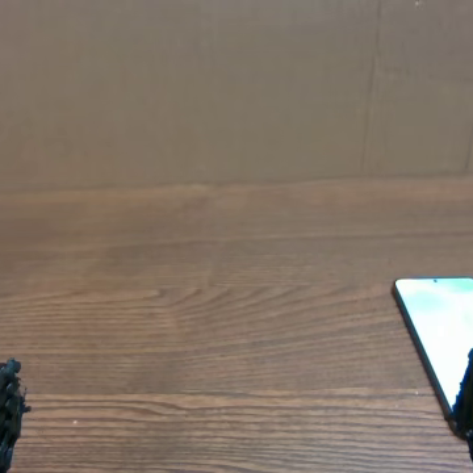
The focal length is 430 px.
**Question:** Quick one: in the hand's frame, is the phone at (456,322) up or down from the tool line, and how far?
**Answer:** 5.3 in down.

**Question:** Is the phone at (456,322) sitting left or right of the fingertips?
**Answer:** Right.

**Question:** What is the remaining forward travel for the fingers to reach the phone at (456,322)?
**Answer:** 7.9 in.

